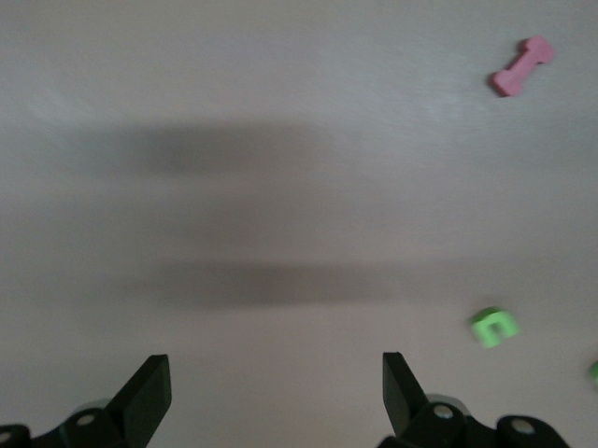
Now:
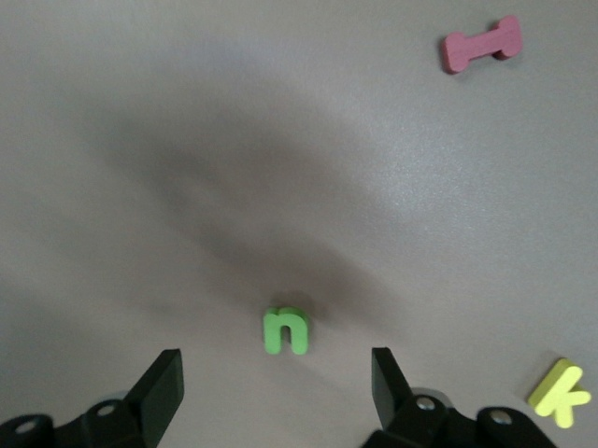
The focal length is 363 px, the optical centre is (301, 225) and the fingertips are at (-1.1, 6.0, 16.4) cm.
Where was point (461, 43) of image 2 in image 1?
[506, 75]
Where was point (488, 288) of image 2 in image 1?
out of view
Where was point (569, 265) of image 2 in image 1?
out of view
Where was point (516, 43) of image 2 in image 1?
[549, 55]
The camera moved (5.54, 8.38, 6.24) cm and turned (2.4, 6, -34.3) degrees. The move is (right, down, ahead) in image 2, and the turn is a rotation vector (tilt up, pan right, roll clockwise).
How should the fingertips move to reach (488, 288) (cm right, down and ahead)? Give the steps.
Match in image 1: out of view, so can't triangulate
Estimated depth ~ 18.7 cm
Right of the camera = (x - centre x) * depth / focal length = (488 - 301) * 18.7 / 363 = 9.6 cm
Down from the camera = (y - centre y) * depth / focal length = (288 - 225) * 18.7 / 363 = 3.2 cm
From the fingertips = (right, down, depth) - fingertips = (9.6, 3.2, 18.7) - (-1.1, 6.0, 16.4) = (10.7, -2.8, 2.3) cm
Between the fingers? no
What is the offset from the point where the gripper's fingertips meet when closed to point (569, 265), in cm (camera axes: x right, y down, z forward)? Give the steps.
Match in image 1: out of view, so can't triangulate
Estimated depth ~ 18.3 cm
Right of the camera ~ 13.7 cm
Down from the camera ~ 2.0 cm
From the fingertips = (right, down, depth) - fingertips = (13.7, 2.0, 18.3) - (-1.1, 6.0, 16.4) = (14.8, -4.0, 1.9) cm
Between the fingers? no
